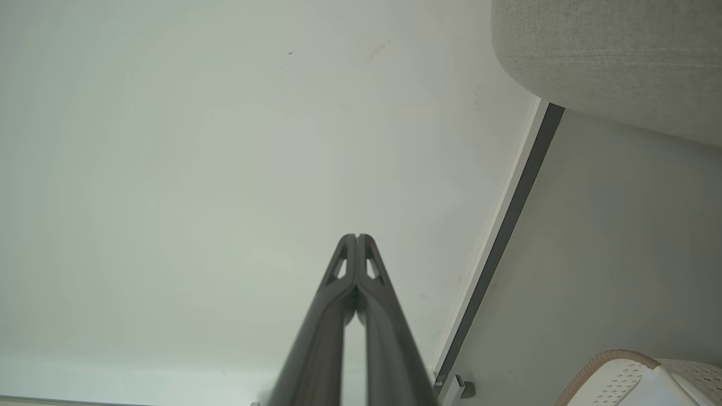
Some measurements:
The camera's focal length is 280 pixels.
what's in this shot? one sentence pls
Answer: A closed grey gripper points at a large, plain pale panel with a dark strip along its edge, with a grey fabric-like object at top right and a perforated white item with a tan edge at bottom right.
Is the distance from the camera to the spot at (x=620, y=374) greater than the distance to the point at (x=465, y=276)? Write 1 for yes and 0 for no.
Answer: 0
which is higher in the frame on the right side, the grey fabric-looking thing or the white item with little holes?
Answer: the grey fabric-looking thing
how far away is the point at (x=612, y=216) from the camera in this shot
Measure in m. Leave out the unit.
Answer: 0.48
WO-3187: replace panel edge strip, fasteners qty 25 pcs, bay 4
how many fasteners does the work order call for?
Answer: 25 pcs
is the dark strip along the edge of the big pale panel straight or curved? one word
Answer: Straight
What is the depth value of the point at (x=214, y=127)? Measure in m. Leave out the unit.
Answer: 0.57
